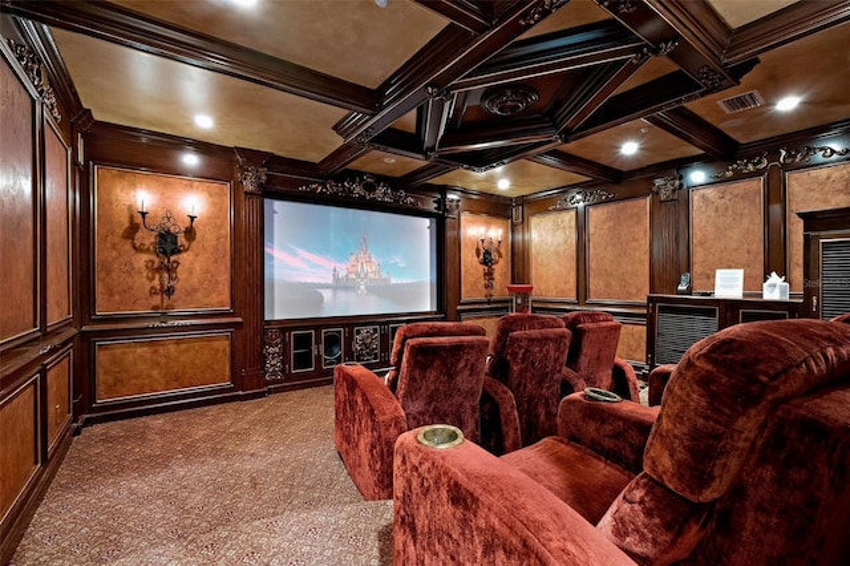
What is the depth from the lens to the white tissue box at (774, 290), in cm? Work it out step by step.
Opposite edges: (762, 291), (789, 291)
Physical size across the view ≈ 25.3 cm
Size in pixels = 789 - 762 = 27 px
Focal length ≈ 370 px
Depth = focal length × physical size / size in pixels = 370 × 25.3 / 27 = 346.7 cm
